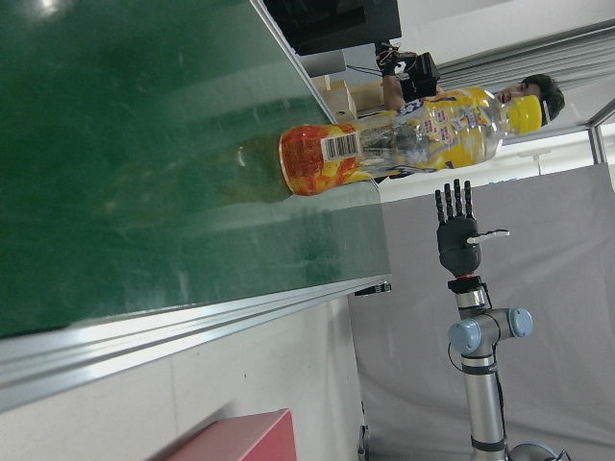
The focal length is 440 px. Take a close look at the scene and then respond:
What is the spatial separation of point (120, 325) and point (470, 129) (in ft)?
1.06

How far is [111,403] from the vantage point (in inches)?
17.02

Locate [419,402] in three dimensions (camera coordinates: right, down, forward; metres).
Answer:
(0.385, 0.604, 1.548)

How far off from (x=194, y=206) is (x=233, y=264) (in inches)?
2.05

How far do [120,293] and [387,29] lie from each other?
1.26 meters

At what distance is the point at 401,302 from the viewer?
158.5cm

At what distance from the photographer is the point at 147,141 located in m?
0.19

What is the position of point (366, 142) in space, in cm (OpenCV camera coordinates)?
(5.1, -7.8, 39.7)

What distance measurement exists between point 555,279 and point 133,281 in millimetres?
1572

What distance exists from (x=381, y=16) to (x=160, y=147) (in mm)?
1147

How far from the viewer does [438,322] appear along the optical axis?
1.55m

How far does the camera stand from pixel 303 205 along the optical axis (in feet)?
1.46

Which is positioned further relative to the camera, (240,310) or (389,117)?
(389,117)

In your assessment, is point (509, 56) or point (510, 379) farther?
point (509, 56)

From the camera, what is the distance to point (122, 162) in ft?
0.57

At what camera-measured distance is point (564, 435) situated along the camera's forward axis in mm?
1413

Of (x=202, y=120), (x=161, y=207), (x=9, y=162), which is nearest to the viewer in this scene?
(x=9, y=162)

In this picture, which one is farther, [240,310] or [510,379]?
[510,379]

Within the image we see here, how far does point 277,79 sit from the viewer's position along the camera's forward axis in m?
0.42

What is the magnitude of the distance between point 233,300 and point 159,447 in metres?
0.33

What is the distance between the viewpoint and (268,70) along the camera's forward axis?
397 millimetres

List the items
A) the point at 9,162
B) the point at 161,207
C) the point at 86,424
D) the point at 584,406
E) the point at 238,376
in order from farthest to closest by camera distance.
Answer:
the point at 584,406 → the point at 238,376 → the point at 86,424 → the point at 161,207 → the point at 9,162

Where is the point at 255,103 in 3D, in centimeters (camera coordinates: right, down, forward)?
(-4.2, -9.9, 34.7)
